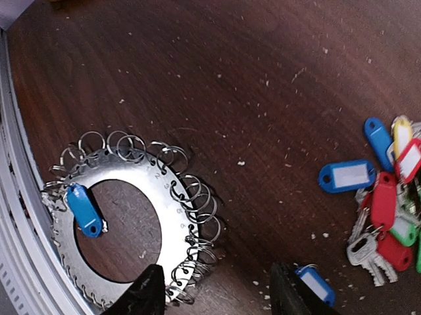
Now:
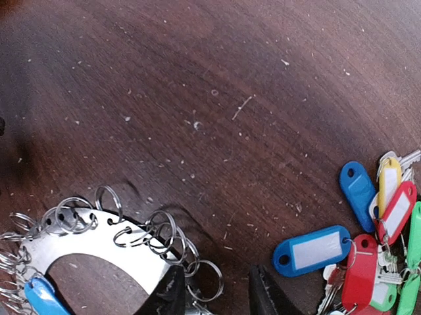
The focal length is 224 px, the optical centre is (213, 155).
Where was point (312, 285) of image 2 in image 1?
[347, 205]
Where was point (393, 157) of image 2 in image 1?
[405, 119]
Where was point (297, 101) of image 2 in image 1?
[334, 75]
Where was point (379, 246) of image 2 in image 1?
[398, 185]
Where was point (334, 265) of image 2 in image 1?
[364, 192]
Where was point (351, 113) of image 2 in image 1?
[372, 86]
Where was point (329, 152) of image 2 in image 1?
[356, 109]
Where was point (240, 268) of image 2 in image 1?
[295, 182]
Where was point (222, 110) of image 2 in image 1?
[284, 75]
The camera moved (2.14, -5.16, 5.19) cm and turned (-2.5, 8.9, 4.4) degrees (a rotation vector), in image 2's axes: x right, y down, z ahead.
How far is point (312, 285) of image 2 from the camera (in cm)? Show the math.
Match in image 1: (347, 205)
Lens distortion: too large to triangulate
Depth: about 10.7 cm
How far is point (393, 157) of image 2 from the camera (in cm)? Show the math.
Match in image 1: (405, 119)
Lens distortion: too large to triangulate
Depth: about 11.8 cm
